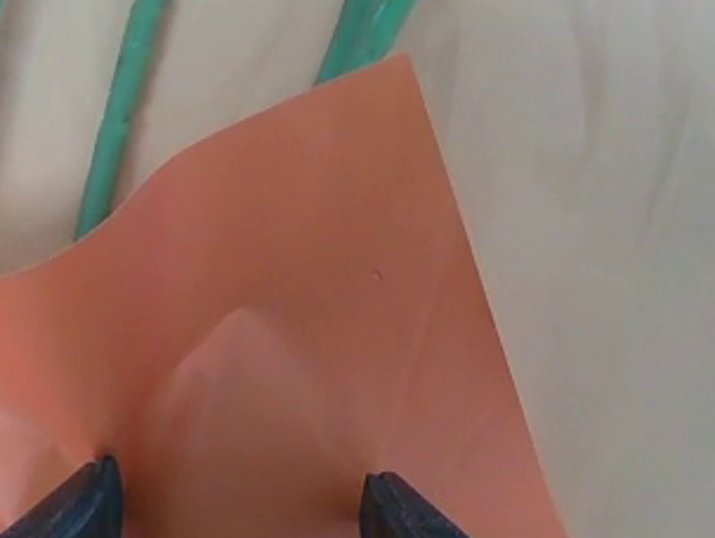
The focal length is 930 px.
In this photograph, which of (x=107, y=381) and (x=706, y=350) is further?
(x=706, y=350)

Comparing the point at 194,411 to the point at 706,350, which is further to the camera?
the point at 706,350

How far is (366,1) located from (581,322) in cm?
6.3

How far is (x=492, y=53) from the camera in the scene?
0.157 metres

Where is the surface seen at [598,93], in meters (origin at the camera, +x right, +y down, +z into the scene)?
(0.039, -0.028, 0.161)

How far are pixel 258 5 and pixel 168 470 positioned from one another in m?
0.075

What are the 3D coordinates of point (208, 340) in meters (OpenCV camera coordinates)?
(-0.023, 0.011, 0.143)

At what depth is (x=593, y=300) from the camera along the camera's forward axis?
162mm

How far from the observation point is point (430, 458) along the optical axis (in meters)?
0.154

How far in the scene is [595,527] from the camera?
0.535 ft

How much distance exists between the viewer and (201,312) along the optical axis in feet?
0.471

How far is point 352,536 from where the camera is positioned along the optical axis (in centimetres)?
15.3

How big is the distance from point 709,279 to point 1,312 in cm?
11.7

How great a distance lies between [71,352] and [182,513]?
0.103 ft

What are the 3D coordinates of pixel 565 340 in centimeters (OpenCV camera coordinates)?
(3.5, 1.2, 16.1)

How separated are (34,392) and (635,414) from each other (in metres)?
0.101

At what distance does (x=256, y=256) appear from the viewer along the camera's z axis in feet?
0.475

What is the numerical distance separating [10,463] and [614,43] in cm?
11.9

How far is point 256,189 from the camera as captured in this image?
0.144 metres

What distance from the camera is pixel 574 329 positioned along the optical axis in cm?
16.1
